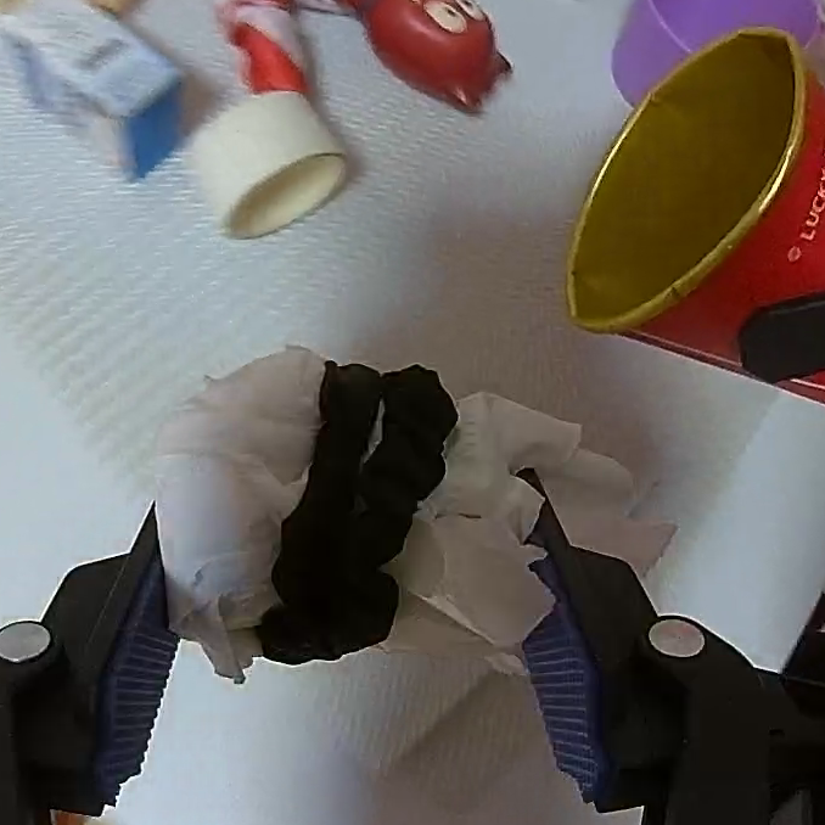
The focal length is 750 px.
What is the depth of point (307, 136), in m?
0.207
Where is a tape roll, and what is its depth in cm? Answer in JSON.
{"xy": [264, 158], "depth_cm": 20.2}
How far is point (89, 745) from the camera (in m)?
0.065
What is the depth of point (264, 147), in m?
0.203
